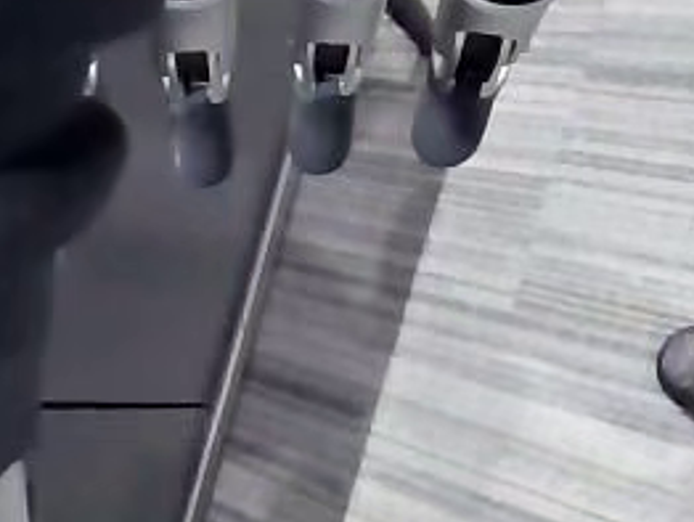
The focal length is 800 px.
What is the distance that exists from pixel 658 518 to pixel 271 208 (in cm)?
36.1

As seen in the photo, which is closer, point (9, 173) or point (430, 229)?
point (9, 173)

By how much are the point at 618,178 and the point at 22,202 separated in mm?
625

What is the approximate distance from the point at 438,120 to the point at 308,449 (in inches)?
24.04

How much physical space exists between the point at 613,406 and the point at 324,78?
0.524m

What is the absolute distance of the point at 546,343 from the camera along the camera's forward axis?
0.645m

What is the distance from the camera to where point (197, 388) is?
19.25 inches

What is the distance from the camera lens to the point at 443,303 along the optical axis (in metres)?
0.690

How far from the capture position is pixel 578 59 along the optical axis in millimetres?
656

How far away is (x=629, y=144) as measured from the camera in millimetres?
631

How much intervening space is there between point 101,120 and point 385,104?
0.690 m

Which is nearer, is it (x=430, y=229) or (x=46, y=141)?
(x=46, y=141)

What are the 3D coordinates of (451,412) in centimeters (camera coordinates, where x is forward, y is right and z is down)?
(67.7, 8.7, 12.7)

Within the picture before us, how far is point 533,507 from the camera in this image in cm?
63.8

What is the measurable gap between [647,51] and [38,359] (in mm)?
645

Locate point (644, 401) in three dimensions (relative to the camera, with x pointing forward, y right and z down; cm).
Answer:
(60.8, 21.9, 10.4)

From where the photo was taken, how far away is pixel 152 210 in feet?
1.368

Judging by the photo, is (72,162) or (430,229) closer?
(72,162)

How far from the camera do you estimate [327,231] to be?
0.752 meters

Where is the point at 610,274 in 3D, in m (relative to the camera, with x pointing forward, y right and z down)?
(0.628, 0.200, 0.011)

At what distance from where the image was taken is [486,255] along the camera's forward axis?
67.6 cm
